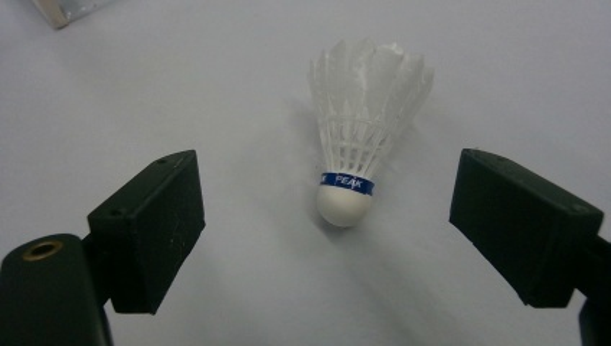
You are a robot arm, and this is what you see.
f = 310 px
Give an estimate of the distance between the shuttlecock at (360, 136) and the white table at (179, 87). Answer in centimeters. 13.5 centimeters
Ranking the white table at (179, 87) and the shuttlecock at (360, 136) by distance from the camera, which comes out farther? the white table
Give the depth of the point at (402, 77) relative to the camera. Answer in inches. 5.3 inches
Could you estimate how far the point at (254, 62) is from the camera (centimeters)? 21.5 centimeters
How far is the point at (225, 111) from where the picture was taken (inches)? 7.8 inches
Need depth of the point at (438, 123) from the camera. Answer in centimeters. 18.3 centimeters
